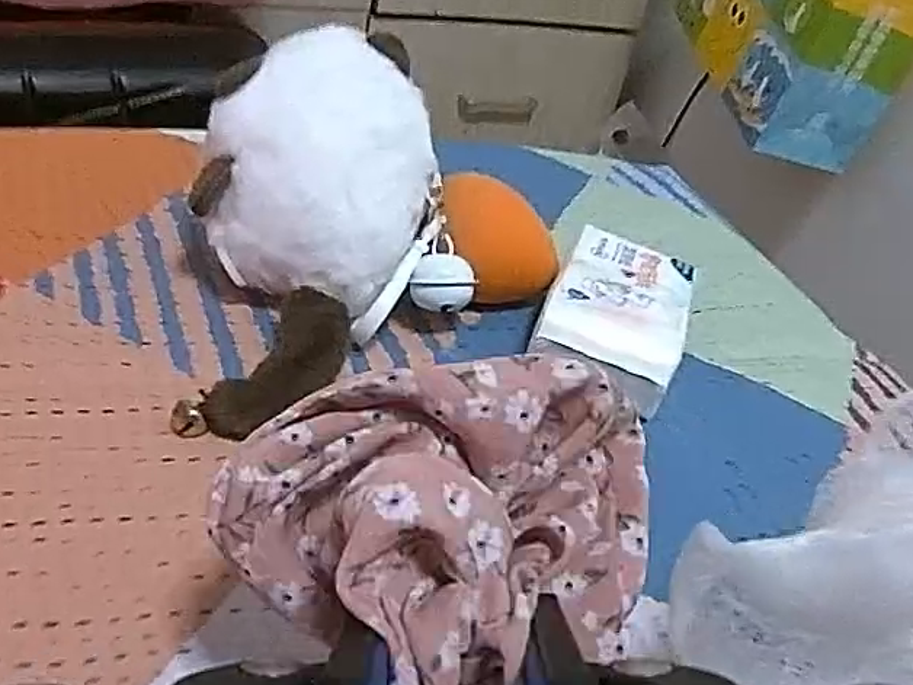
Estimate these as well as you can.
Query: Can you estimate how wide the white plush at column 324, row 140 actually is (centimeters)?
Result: 6.6 centimeters.
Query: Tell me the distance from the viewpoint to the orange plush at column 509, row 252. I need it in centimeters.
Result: 32.8 centimeters.
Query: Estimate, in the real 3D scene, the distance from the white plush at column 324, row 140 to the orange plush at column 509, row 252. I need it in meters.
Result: 0.068 meters.
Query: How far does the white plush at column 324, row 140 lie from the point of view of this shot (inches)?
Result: 11.6 inches.
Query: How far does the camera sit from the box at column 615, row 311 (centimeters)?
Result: 31.5 centimeters.
